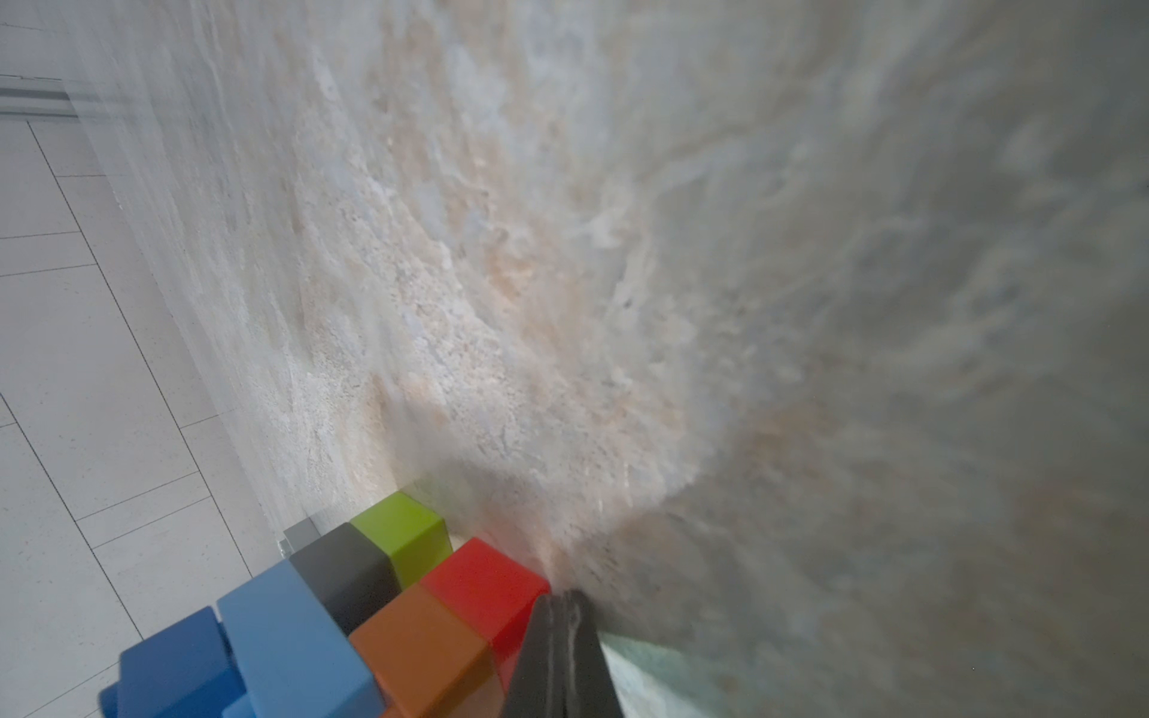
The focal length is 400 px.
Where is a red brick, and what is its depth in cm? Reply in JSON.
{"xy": [485, 581], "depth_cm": 10.3}
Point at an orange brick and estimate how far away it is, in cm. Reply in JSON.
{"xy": [422, 647], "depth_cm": 8.7}
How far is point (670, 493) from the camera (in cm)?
6.6
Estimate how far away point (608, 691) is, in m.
0.064
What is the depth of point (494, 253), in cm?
7.5
